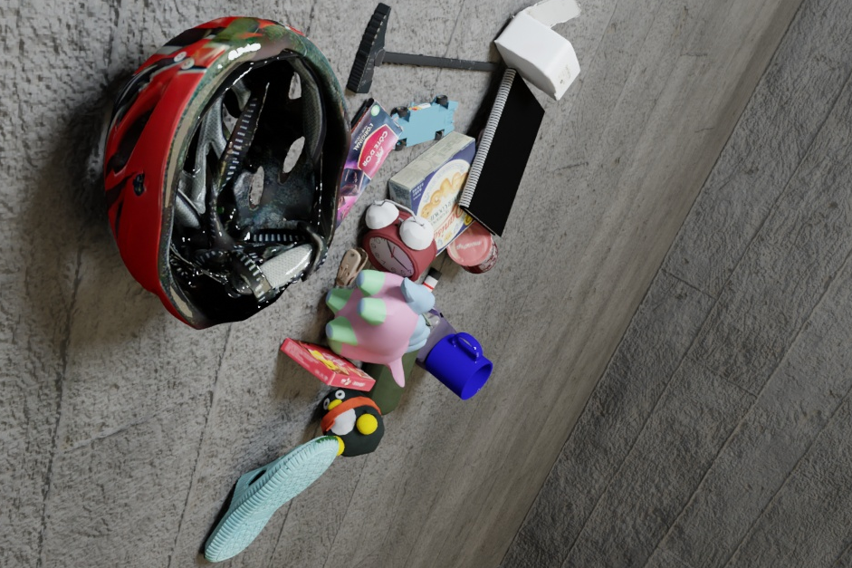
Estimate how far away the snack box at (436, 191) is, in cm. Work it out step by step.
Edge pixels: (401, 206), (474, 139)
Physical span ≈ 13.9 cm
Apparent span = √((474 - 401)² + (206 - 139)²) = 99 px
Focal length ≈ 830 px
Distance from the camera = focal length · physical span / apparent span = 830 · 13.9 / 99 = 116.5 cm
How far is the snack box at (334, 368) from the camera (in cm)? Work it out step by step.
Edge pixels: (282, 342), (371, 390)
Physical span ≈ 13.7 cm
Apparent span = √((371 - 282)² + (390 - 342)²) = 101 px
Distance from the camera = focal length · physical span / apparent span = 830 · 13.7 / 101 = 112.6 cm
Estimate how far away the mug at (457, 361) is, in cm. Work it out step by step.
Edge pixels: (436, 342), (486, 382)
Physical span ≈ 10.7 cm
Apparent span = √((486 - 436)² + (382 - 342)²) = 64 px
Distance from the camera = focal length · physical span / apparent span = 830 · 10.7 / 64 = 138.8 cm
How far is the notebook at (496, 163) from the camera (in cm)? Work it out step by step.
Edge pixels: (526, 82), (477, 222)
Physical span ≈ 21.5 cm
Apparent span = √((526 - 477)² + (222 - 82)²) = 148 px
Distance from the camera = focal length · physical span / apparent span = 830 · 21.5 / 148 = 120.6 cm
